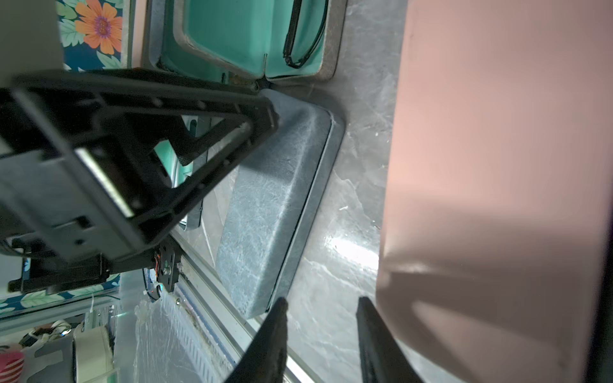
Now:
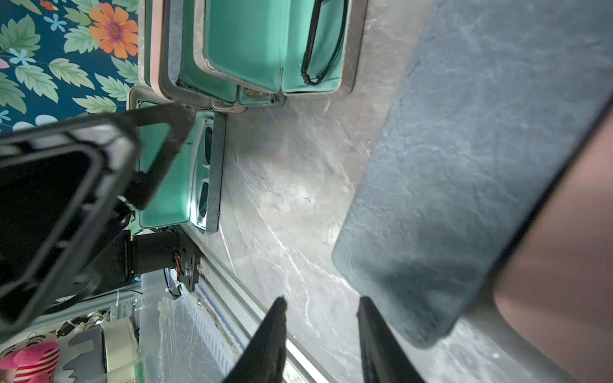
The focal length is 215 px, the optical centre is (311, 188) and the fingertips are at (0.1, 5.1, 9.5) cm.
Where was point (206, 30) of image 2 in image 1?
[186, 5]
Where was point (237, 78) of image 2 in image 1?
[218, 58]
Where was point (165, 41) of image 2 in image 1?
[147, 23]
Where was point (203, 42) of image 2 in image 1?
[182, 18]
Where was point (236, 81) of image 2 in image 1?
[218, 64]
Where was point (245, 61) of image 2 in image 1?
[227, 45]
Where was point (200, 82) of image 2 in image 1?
[183, 67]
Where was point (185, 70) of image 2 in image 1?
[167, 53]
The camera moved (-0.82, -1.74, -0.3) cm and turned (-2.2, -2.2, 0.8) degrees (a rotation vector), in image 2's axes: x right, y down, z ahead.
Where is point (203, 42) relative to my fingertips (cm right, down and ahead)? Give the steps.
In image 1: (182, 18)
Lens distortion: small
Corrected for the turn = (182, 18) rotated by (2.2, 2.2, -0.8) degrees = (187, 10)
Disparity in y = 10 - 42 = -32 px
Pixels from centre = 10 - 188 = -178 px
Depth = (focal length * move down - pixels from centre * move ahead) / disparity = (215 * (-1.74) - (-178) * (-0.3)) / (-32) = (-374.1 - 53.4) / (-32) = -427.5 / (-32) = 13.4 cm
Right of the camera: about -6.8 cm
Down from the camera: about -8.5 cm
From the fingertips = (right, down, depth) - fingertips = (-6.8, -8.5, 13.4) - (0.1, 5.1, 9.5) = (-6.9, -13.6, 3.9) cm
If I closed now, would that point be between the fingertips? no
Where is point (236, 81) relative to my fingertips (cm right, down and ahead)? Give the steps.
In image 1: (218, 64)
Lens distortion: small
Corrected for the turn = (218, 64) rotated by (2.2, 2.2, -0.8) degrees = (224, 56)
Disparity in y = 56 - 81 = -25 px
Pixels from centre = 56 - 188 = -132 px
Depth = (focal length * move down - pixels from centre * move ahead) / disparity = (215 * (-1.74) - (-132) * (-0.3)) / (-25) = (-374.1 - 39.6) / (-25) = -413.7 / (-25) = 16.5 cm
Right of the camera: about -5.8 cm
Down from the camera: about -7.7 cm
From the fingertips = (right, down, depth) - fingertips = (-5.8, -7.7, 16.5) - (0.1, 5.1, 9.5) = (-5.9, -12.8, 7.0) cm
If I closed now, would that point be between the fingertips? no
